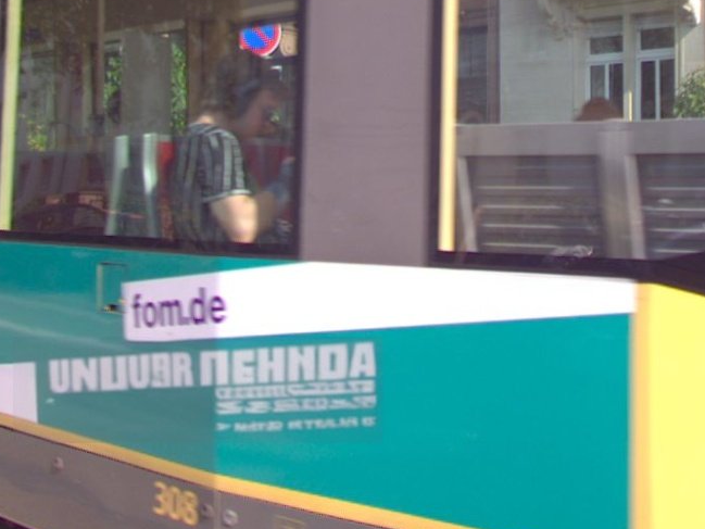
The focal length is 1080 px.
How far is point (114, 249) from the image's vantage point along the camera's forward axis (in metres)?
3.46

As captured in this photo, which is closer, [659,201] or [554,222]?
[659,201]

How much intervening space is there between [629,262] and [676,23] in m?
0.50

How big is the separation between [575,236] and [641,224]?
0.15m

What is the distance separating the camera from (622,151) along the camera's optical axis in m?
2.30

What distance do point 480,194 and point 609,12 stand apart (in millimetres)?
523

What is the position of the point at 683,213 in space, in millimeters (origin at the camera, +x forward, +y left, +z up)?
(2233, -690, 104)

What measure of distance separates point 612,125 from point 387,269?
2662mm

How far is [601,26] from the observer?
7.66 ft

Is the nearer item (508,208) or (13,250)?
(508,208)

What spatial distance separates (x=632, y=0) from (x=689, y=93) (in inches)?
9.3

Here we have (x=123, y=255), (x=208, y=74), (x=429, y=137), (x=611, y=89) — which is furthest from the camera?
(x=208, y=74)

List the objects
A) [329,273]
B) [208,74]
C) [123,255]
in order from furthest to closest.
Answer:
[208,74], [329,273], [123,255]

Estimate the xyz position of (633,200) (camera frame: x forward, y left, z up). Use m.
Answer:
(2.29, -0.60, 0.13)

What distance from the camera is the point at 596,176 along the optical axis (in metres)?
2.34

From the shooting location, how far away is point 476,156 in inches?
99.0

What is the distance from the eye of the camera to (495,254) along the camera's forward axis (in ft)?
8.52

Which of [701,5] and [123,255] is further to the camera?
[123,255]

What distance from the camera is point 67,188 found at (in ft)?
13.7

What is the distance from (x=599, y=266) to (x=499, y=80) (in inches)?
19.4

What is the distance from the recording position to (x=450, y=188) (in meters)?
2.64

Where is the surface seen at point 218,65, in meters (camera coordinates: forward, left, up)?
(6.09, 0.75, 1.10)

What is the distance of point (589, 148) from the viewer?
235 cm
